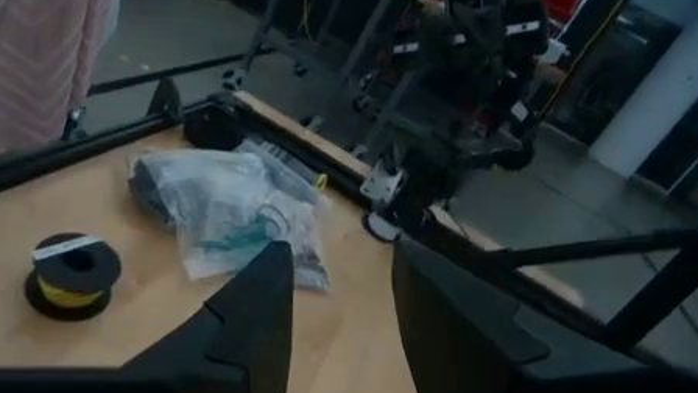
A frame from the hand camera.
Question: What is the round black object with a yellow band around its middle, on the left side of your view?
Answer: It looks like a small black spool with yellow material wound on it.

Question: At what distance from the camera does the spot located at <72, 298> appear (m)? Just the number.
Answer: 0.37

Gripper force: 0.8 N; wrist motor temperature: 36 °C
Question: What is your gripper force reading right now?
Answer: 0.8 N

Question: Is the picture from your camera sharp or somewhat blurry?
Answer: The picture is somewhat blurry, especially in the background.

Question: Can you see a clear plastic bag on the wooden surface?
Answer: Yes, a clear plastic bag is lying on the wooden surface.

